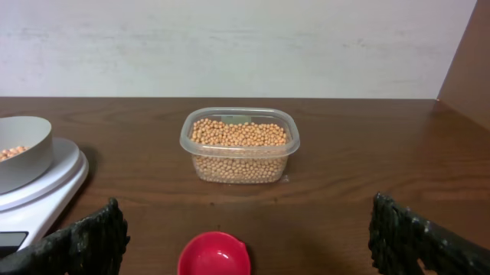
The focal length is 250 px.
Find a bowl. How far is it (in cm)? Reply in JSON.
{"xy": [24, 130], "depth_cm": 32.7}
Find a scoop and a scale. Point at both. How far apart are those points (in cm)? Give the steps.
Scoop: pixel (215, 255), depth ≈ 23.8 cm
Scale: pixel (33, 205), depth ≈ 28.0 cm
Offset in the image plane ≈ 21.5 cm
Depth offset = 28.0 - 23.8 = 4.2 cm
Distance = sqrt(offset in the image plane^2 + depth offset^2) = sqrt(21.5^2 + 4.2^2) = 21.9 cm
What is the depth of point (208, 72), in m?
0.580
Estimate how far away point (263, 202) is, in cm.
32.3
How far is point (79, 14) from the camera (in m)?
0.502
